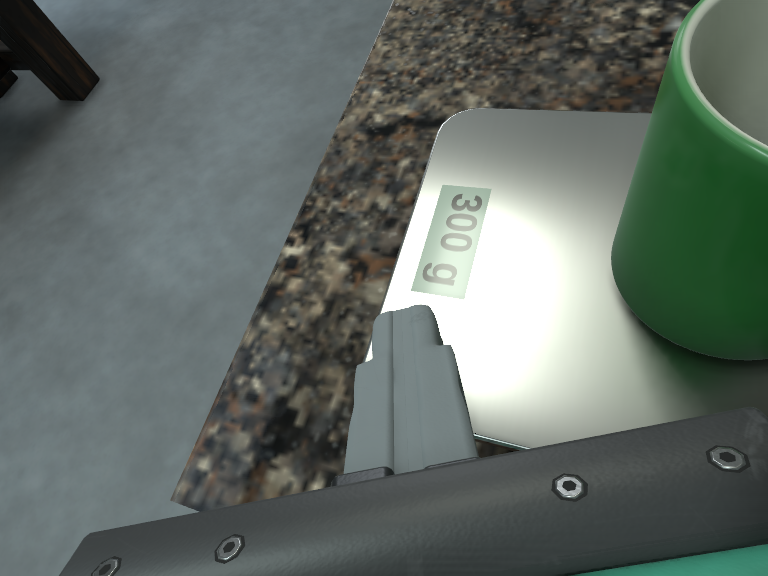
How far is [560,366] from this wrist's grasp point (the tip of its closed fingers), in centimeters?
6.2

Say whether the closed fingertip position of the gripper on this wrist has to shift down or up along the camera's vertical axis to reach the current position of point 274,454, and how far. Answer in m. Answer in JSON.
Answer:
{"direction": "down", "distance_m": 0.057}

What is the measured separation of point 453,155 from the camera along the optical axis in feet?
0.79

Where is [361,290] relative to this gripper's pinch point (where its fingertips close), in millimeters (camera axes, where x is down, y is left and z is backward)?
(-14, 20, -73)

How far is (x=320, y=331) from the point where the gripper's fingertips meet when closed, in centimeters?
7.8

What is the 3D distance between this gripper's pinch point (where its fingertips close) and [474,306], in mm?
47

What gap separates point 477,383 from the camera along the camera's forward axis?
184 millimetres

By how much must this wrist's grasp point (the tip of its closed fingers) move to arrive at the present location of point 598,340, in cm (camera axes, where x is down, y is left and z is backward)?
(0.5, -7.3, -1.8)

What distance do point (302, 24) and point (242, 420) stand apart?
2.15 meters

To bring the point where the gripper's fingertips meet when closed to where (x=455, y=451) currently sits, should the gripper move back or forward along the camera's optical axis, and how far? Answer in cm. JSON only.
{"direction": "back", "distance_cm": 7.0}

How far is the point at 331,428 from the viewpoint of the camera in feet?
0.68

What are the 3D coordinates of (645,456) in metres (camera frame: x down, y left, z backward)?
(0.024, -0.037, -0.067)

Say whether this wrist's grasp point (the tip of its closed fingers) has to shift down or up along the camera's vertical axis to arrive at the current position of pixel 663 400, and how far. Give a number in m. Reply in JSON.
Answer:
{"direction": "down", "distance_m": 0.024}

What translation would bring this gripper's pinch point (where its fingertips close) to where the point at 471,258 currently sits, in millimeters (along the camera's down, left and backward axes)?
(-29, -30, -46)

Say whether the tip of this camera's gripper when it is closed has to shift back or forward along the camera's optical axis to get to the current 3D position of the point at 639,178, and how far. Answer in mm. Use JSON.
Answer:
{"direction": "back", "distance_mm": 19}

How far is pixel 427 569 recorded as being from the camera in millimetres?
60

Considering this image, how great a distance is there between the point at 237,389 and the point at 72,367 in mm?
1469

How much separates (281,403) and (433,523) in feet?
0.53

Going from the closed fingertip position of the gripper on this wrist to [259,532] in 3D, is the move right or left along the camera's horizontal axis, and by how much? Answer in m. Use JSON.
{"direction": "left", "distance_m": 0.027}

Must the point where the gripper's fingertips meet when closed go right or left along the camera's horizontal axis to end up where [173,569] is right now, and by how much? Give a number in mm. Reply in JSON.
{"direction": "left", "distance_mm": 40}
